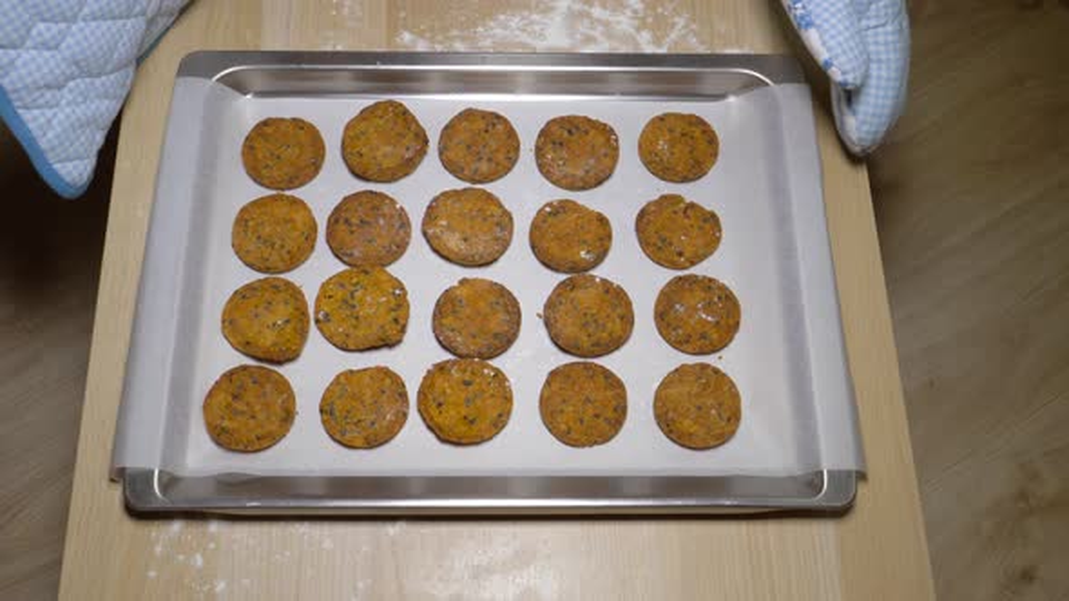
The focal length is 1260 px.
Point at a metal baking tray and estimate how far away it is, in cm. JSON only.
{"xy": [490, 486], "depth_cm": 71.1}
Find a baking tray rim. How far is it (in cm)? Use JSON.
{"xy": [477, 496], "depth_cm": 70.0}
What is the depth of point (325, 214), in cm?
79.9
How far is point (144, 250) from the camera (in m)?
0.75
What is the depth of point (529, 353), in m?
0.77
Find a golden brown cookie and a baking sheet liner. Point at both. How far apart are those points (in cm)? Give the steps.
Golden brown cookie: pixel (361, 308), depth ≈ 76.0 cm
Baking sheet liner: pixel (749, 263), depth ≈ 78.6 cm
Offset across the image ≈ 23.9 cm
Depth offset = 78.6 − 76.0 = 2.6 cm
Total distance = √(offset across the image² + depth offset²) = √(23.9² + 2.6²) = 24.0 cm
